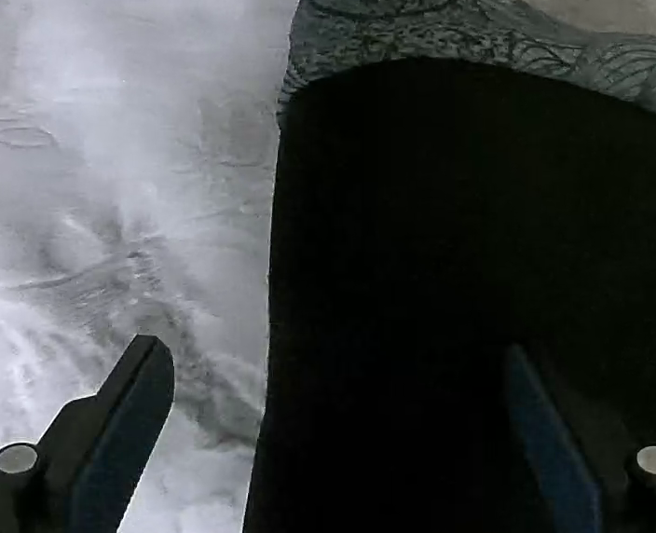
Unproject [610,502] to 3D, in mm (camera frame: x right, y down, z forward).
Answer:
(40, 35, 70)

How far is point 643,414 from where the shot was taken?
5.56 inches

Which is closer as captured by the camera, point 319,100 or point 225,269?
point 319,100

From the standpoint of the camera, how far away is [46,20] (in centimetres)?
19.9

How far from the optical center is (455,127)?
0.456 ft

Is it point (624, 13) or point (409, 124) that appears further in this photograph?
point (624, 13)

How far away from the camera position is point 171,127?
201 millimetres

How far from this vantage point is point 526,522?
12.4 centimetres

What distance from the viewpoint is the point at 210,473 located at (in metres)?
0.182

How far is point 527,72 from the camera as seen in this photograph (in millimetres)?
146

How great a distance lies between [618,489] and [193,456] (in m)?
0.143

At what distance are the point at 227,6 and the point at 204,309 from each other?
117mm

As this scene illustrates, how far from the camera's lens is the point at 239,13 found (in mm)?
208

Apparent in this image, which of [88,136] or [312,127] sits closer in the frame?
[312,127]

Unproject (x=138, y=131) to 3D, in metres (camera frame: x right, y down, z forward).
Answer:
(-0.070, -0.048, 0.199)

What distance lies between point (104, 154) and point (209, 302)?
6.7 cm

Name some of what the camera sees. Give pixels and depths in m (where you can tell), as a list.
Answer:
- grey blanket (6, 43): 0.196 m
- pants (575, 304)
